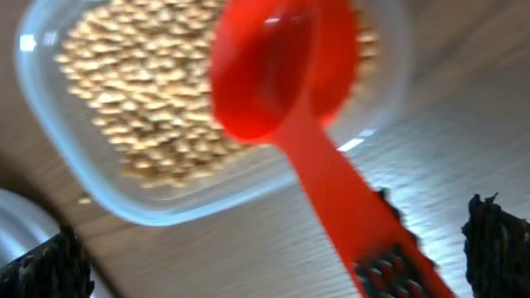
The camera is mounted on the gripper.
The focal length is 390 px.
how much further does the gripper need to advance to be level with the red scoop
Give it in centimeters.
7.0 centimeters forward.
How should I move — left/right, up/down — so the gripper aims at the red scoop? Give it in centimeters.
Shift 0.8 centimeters right and 3.2 centimeters up.
